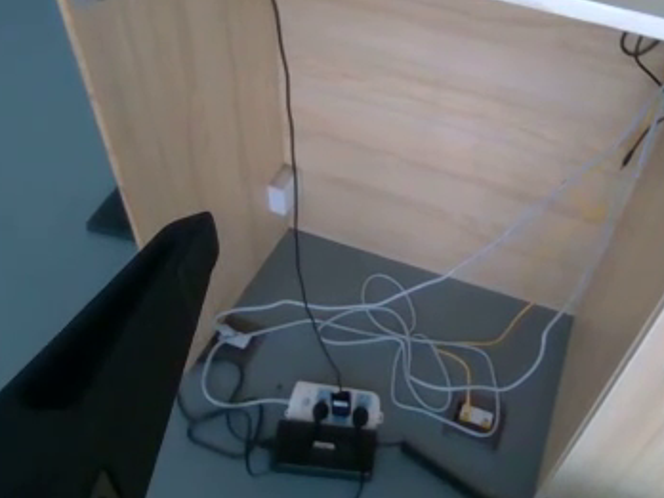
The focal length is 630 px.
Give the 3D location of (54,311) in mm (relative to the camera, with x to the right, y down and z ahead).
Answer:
(-599, 138, 1480)

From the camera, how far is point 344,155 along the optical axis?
4.439ft

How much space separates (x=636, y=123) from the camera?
40.33 inches

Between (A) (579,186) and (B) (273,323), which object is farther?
(B) (273,323)

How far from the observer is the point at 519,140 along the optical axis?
3.775ft

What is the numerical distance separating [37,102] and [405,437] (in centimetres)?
144.8

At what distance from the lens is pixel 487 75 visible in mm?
1090

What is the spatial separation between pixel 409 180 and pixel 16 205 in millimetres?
1013

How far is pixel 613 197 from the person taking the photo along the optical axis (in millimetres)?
1145

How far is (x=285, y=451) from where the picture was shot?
3.982 feet

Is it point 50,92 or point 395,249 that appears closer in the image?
point 395,249

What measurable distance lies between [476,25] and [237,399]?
2.779ft

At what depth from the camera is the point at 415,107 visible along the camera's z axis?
47.14 inches

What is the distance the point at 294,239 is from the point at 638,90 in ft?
2.801

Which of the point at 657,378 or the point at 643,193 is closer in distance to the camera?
the point at 657,378

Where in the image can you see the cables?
(374, 332)

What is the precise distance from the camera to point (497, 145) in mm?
1178

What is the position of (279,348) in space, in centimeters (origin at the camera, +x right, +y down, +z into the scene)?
(-10.6, 21.2, 138.9)
